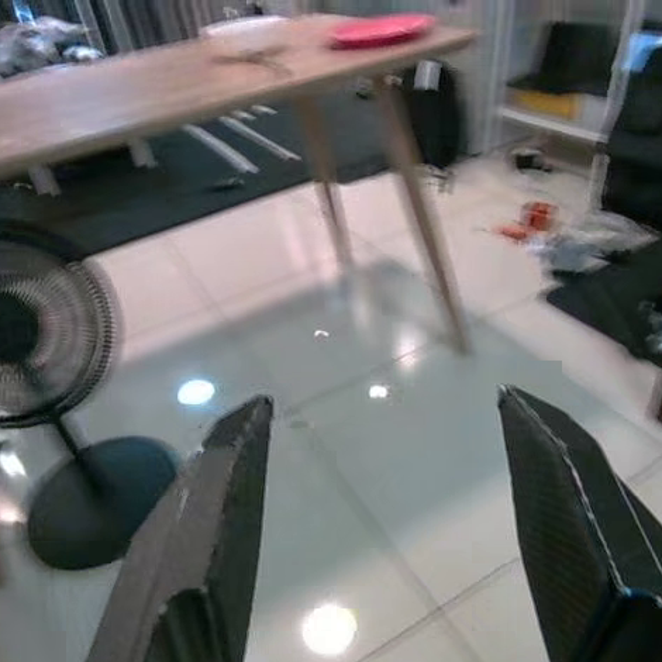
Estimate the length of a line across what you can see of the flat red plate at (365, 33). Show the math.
Real size ~ 16.7 cm
Opposite edges: (330, 39), (432, 24)
Apparent size = sqrt((432 - 330)**2 + (39 - 24)**2) = 103 px
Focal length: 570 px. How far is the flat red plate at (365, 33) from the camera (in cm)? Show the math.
Distance = focal length * real size / apparent size = 570 * 16.7 / 103 = 92.4 cm
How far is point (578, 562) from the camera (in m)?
0.07
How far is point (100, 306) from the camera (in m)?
0.89
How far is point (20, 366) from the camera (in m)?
0.83
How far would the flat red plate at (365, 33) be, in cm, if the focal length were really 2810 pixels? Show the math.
Distance = focal length * real size / apparent size = 2810 * 16.7 / 103 = 455.6 cm
